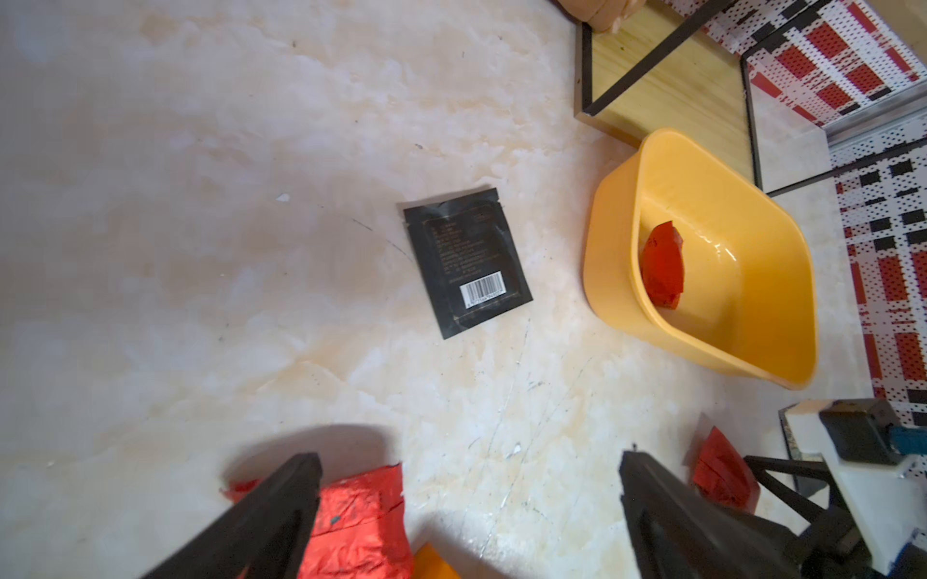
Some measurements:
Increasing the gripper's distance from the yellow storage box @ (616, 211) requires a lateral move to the left.
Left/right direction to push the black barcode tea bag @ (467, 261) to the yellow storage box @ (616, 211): right.
